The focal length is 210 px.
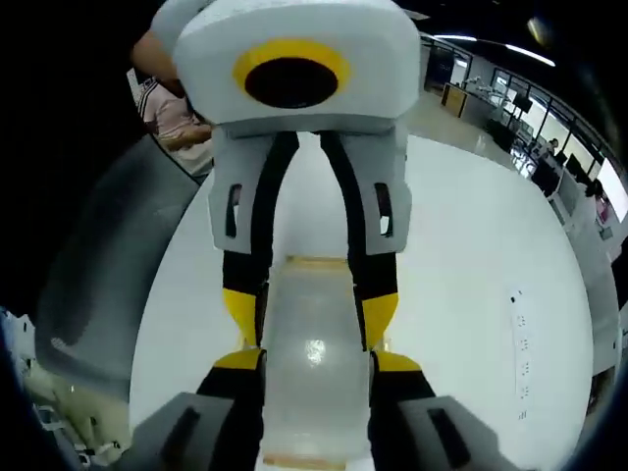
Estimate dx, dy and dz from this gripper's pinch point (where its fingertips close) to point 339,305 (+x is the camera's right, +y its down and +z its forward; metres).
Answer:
(0.016, 0.008, 0.106)

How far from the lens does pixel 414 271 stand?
255 millimetres

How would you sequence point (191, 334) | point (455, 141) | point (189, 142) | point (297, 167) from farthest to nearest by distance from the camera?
point (455, 141) > point (189, 142) > point (297, 167) > point (191, 334)

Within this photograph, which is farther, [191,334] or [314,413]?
[191,334]

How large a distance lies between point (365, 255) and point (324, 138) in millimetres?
62

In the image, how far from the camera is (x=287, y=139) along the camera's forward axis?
3.67 inches

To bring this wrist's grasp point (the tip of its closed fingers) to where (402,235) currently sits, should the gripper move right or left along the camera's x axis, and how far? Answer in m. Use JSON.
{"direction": "right", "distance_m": 0.031}

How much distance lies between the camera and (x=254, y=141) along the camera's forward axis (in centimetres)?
8.3

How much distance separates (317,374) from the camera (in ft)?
0.627

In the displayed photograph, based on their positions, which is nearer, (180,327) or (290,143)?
(290,143)

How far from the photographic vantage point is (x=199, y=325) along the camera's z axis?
21.7cm

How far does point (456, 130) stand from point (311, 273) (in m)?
3.862

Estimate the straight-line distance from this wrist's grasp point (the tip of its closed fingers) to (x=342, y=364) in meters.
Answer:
0.098

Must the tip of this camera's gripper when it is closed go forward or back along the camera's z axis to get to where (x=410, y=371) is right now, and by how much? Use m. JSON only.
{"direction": "back", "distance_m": 0.050}

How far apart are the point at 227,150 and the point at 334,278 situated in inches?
7.80

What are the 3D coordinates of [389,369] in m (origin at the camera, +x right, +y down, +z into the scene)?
(0.035, 0.057, 0.082)

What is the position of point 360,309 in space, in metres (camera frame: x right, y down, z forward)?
(0.025, 0.033, 0.111)

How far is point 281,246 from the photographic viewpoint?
0.916ft

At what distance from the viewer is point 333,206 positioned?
0.320 metres

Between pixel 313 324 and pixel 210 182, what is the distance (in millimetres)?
343

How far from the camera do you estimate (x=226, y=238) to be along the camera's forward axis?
0.096 meters

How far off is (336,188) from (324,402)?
1.039 feet

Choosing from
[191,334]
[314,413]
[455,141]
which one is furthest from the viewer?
[455,141]

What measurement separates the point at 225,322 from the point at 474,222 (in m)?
0.445

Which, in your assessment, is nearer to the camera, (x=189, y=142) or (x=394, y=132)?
(x=394, y=132)

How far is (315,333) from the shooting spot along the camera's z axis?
0.710ft

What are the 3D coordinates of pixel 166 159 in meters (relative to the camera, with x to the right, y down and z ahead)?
(-0.274, -0.168, 0.279)
